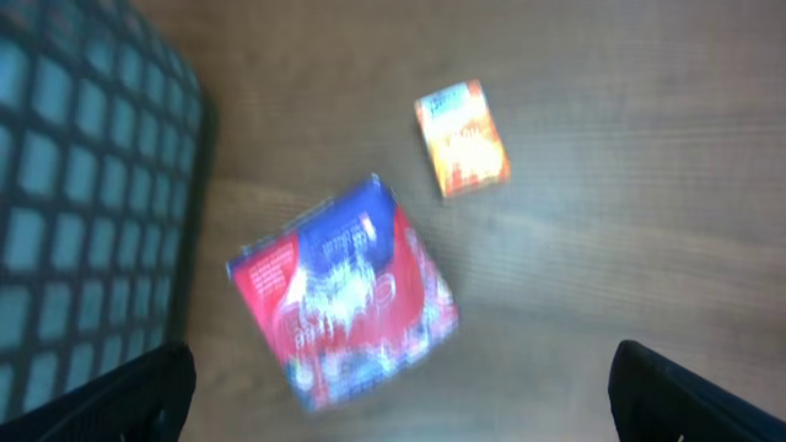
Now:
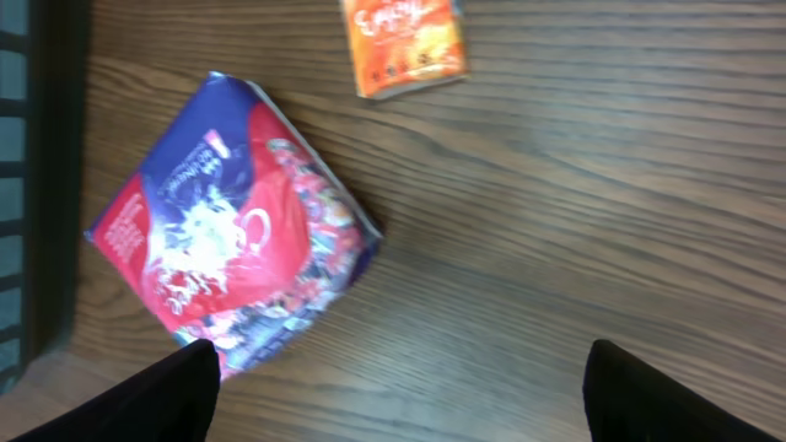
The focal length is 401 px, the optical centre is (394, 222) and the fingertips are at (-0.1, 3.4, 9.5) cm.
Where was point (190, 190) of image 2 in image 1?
[340, 251]
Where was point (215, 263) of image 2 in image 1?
[347, 310]
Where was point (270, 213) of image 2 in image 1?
[398, 280]
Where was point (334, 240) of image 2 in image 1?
[440, 306]
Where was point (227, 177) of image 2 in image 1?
[371, 248]
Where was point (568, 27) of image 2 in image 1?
[564, 147]
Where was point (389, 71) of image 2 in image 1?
[463, 178]
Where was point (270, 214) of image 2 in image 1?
[397, 281]
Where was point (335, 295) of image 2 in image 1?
[429, 346]
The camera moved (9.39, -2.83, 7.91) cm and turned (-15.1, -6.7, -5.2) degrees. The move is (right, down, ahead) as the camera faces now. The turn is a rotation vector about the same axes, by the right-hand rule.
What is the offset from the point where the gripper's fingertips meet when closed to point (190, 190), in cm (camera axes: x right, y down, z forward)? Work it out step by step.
Same point in image 1: (340, 251)
Lens distortion: small
Without the rotation = (340, 251) rotated by (15.1, 6.7, 5.2) degrees = (389, 142)
Shift in x = 389 - 190 = 199 px
Pixels from centre = 389 - 394 = -5 px
Depth = (focal length × move right - pixels from centre × move ahead) / shift = (401 × 9.39 - (-5) × 7.91) / 199 = (3765.39 - (-39.55)) / 199 = 3804.94 / 199 = 19.1 cm
Right of the camera = (x - centre x) × depth / focal length = (190 - 394) × 19.1 / 401 = -9.7 cm
Down from the camera = (y - centre y) × depth / focal length = (190 - 222) × 19.1 / 401 = -1.5 cm
From the fingertips = (right, down, depth) - fingertips = (-9.7, -1.5, 19.1) - (-0.1, 3.4, 9.5) = (-9.6, -4.9, 9.6) cm
If I closed now, would that point be between the fingertips? no
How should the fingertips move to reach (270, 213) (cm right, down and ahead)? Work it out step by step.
Same point in image 1: (398, 280)
Lens distortion: small
Without the rotation = (398, 280) rotated by (15.1, 6.7, 5.2) degrees = (445, 176)
Shift in x = 445 - 270 = 175 px
Pixels from centre = 445 - 394 = 51 px
Depth = (focal length × move right - pixels from centre × move ahead) / shift = (401 × 9.39 - 51 × 7.91) / 175 = (3765.39 - 403.41) / 175 = 3361.98 / 175 = 19.2 cm
Right of the camera = (x - centre x) × depth / focal length = (270 - 394) × 19.2 / 401 = -5.9 cm
Down from the camera = (y - centre y) × depth / focal length = (213 - 222) × 19.2 / 401 = -0.4 cm
From the fingertips = (right, down, depth) - fingertips = (-5.9, -0.4, 19.2) - (-0.1, 3.4, 9.5) = (-5.8, -3.8, 9.7) cm
If I closed now, would that point be between the fingertips? no
